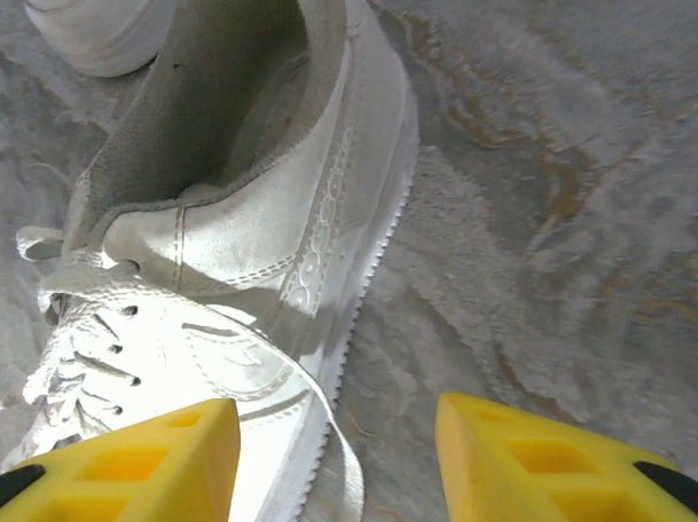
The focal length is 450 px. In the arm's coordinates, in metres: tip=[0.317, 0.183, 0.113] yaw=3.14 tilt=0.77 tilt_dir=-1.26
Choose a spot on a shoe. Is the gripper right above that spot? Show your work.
Shoe: at (220, 244)
Spot straight below the gripper: (404, 396)
Offset right in the picture ~ -0.032 m
Offset up in the picture ~ 0.042 m
Picture right, in the arm's axes = (cos(yaw), sin(yaw)) = (cos(3.14), sin(3.14)) = (-1.000, 0.002)
Picture up, in the arm's axes = (-sin(yaw), cos(yaw)) = (-0.002, -1.000)
Move = offset right * picture right + offset up * picture up = -0.032 * (-1.000, 0.002) + 0.042 * (-0.002, -1.000) = (0.032, -0.042) m
Target = tip + move = (0.317, 0.183) + (0.032, -0.042) = (0.349, 0.141) m
Distance to move = sqrt(0.032**2 + (-0.042)**2) = 0.053 m
Lined up (within 0.02 m)? 0.053 >= 0.02, so no
